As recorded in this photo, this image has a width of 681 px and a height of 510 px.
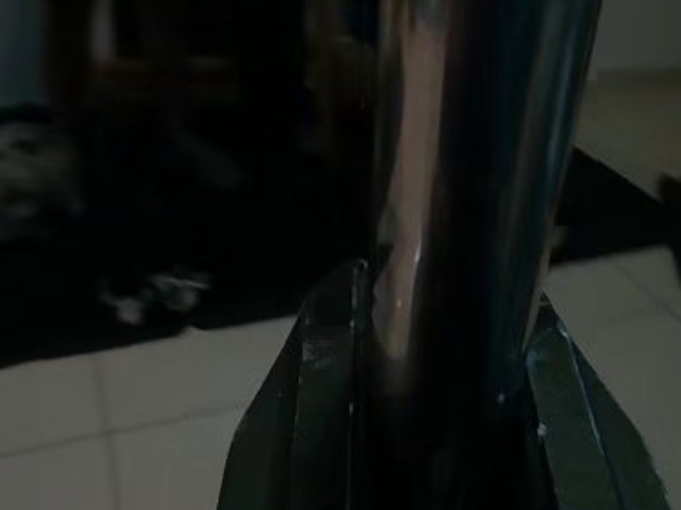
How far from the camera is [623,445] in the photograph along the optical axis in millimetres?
67

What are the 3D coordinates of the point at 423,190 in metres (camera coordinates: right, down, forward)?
(0.007, -0.006, 0.064)

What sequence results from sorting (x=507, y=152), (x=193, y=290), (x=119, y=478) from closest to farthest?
(x=507, y=152), (x=119, y=478), (x=193, y=290)

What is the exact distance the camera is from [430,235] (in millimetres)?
65

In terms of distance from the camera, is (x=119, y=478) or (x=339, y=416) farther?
(x=119, y=478)

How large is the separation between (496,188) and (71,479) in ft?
3.29

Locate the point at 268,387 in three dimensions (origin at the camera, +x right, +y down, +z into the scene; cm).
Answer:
(-0.8, 1.4, 8.0)

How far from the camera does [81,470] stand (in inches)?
37.88

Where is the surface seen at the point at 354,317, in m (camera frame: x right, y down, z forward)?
(0.002, 0.007, 0.082)

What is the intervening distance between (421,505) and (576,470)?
1.8cm

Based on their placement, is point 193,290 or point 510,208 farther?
point 193,290

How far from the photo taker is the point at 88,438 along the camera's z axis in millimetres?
1002

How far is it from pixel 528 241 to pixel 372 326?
19 millimetres

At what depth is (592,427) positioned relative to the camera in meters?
0.07

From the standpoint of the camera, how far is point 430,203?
6.4cm

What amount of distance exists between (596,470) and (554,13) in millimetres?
41

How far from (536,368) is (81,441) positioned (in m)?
1.02

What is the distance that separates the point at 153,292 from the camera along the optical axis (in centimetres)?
116.8

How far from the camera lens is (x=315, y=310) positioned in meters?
0.08

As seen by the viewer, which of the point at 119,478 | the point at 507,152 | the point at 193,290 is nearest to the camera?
the point at 507,152

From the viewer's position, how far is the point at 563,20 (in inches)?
2.32

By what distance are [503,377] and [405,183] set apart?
2.2 centimetres

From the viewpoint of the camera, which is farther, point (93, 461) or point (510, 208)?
point (93, 461)
